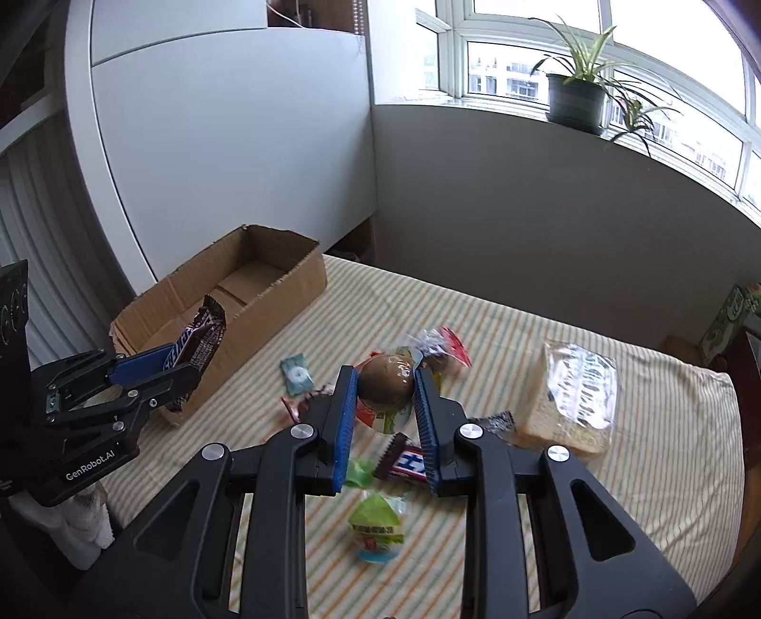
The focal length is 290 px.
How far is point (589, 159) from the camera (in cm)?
45.9
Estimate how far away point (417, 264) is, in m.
0.88
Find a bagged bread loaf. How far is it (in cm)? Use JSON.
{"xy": [566, 407], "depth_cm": 18.3}
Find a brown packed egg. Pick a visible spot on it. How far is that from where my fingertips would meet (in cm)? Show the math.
Where the fingertips would meet: at (384, 382), depth ≈ 12.9 cm
Brown packed egg: at (386, 383), depth ≈ 11.0 cm
Ahead = object depth - fingertip depth = 11.0 - 12.9 = -1.9 cm
Right of the fingertips ≈ 0.1 cm
Down from the fingertips ≈ -0.5 cm
Total distance = sqrt(ahead^2 + right^2 + down^2) = sqrt((-1.9)^2 + 0.1^2 + (-0.5)^2) = 2.0 cm
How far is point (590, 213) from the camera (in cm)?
52.4
